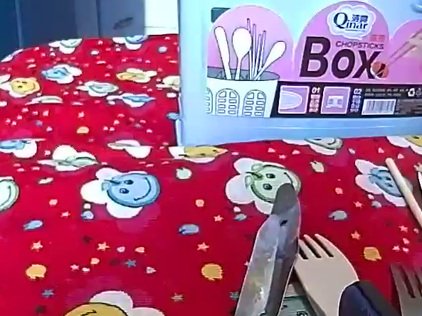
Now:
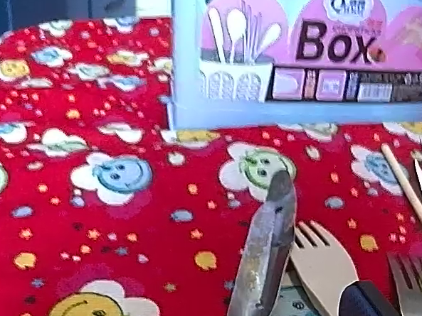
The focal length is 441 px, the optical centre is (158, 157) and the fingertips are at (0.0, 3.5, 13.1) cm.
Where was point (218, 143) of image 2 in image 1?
[224, 158]
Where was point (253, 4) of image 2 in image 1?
[258, 22]
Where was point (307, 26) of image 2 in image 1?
[311, 42]
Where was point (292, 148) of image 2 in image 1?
[297, 162]
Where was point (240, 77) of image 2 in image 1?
[246, 94]
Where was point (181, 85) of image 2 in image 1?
[189, 102]
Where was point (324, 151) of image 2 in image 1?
[329, 165]
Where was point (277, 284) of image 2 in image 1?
[281, 294]
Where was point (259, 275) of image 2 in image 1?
[264, 286]
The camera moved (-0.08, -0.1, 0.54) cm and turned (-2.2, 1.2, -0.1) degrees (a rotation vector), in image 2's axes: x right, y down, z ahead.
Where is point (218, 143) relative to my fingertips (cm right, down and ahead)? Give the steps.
Match in image 1: (224, 158)
Lens distortion: small
Corrected for the turn = (224, 158) rotated by (2.2, -1.2, 0.1) degrees = (215, 141)
Parallax in x = 215 - 218 = -3 px, too small to triangulate
Depth by eye: about 23.8 cm
Right of the camera = (x - centre x) * depth / focal length = (218 - 158) * 23.8 / 441 = 3.2 cm
Down from the camera = (y - centre y) * depth / focal length = (143 - 157) * 23.8 / 441 = -0.8 cm
Offset = (right, down, depth) - fingertips = (3.2, -0.8, 23.8) - (0.0, 3.5, 13.1) = (3.2, -4.3, 10.7) cm
If I closed now, would that point be between the fingertips? no
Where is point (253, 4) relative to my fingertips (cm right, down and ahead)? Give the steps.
Match in image 1: (258, 22)
Lens distortion: too large to triangulate
Depth by eye: about 22.7 cm
Right of the camera: about 5.2 cm
Down from the camera: about -8.4 cm
Offset = (right, down, depth) - fingertips = (5.2, -8.4, 22.7) - (0.0, 3.5, 13.1) = (5.2, -11.9, 9.6) cm
If I closed now, would that point be between the fingertips? no
